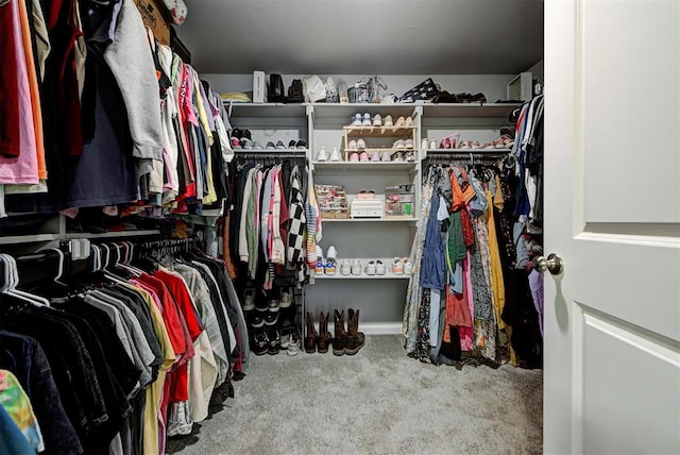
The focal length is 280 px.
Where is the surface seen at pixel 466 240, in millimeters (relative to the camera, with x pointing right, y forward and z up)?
(879, 1942, -92)

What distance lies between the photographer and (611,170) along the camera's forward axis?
0.59 m

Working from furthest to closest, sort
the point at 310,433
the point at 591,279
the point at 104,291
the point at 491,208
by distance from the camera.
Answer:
1. the point at 491,208
2. the point at 310,433
3. the point at 104,291
4. the point at 591,279

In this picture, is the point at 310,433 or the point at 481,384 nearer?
the point at 310,433

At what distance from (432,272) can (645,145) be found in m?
1.54

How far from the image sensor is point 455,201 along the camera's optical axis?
1967 millimetres

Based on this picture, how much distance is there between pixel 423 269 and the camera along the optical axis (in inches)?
79.5

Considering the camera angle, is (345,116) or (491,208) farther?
(345,116)

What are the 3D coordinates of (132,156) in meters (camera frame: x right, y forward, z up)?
(-0.67, 0.90, 0.23)

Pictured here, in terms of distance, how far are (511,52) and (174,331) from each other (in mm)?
2800

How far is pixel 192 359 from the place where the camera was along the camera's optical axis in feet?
4.01

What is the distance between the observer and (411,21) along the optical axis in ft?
5.93

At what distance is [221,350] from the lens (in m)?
1.38

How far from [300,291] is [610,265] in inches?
84.1

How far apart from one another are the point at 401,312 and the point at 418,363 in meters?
0.60

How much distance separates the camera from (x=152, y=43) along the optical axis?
1.10 metres

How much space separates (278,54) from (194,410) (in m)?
2.33

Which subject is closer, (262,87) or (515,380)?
(515,380)

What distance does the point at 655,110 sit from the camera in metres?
0.51

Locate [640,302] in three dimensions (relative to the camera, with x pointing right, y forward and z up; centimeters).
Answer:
(57, 53, -14)

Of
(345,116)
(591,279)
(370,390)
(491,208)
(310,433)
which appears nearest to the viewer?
(591,279)

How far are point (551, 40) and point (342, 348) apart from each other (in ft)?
6.73

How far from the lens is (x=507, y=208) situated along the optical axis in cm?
197
